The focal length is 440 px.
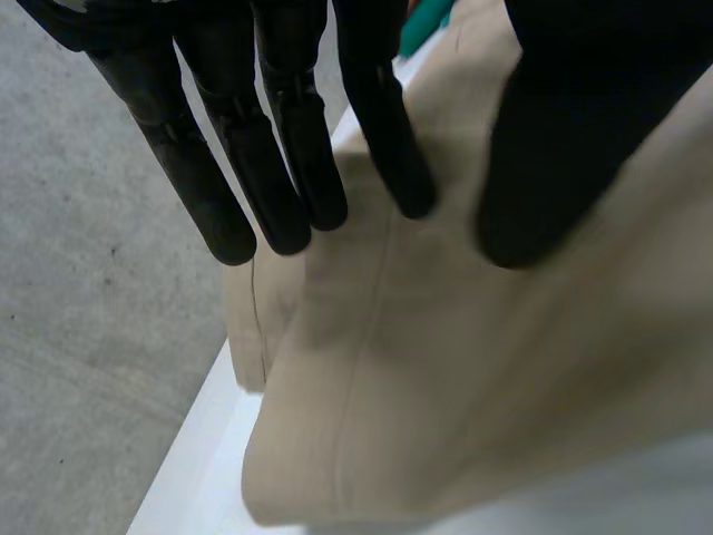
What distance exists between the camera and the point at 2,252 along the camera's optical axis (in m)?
0.450

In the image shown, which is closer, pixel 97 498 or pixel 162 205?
pixel 97 498

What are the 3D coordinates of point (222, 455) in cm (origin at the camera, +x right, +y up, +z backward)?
(-9.9, -13.5, -31.9)

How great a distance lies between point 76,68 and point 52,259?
268mm

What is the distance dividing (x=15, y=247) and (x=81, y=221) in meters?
0.071

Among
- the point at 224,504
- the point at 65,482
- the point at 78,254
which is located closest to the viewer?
the point at 224,504

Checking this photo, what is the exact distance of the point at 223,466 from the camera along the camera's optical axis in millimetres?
304

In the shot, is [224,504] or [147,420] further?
[147,420]

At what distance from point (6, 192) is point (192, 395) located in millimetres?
301

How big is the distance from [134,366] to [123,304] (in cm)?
7.2

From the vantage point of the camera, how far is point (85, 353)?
1.519 ft

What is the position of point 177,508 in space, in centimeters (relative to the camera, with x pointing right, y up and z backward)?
(-14.0, -18.5, -33.8)

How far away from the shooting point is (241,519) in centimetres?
23.7

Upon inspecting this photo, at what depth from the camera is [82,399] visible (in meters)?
0.448

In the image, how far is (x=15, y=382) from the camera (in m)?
0.421

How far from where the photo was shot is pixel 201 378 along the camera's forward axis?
1.722ft

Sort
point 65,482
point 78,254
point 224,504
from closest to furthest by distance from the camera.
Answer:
point 224,504 < point 65,482 < point 78,254

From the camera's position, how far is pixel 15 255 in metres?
0.456

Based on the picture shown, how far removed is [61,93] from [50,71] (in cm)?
3.1

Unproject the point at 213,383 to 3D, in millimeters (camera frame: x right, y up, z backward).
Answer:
(-158, -123, -477)

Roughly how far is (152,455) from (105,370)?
0.104m

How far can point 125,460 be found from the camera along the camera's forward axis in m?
0.451

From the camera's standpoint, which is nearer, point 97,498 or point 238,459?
point 238,459
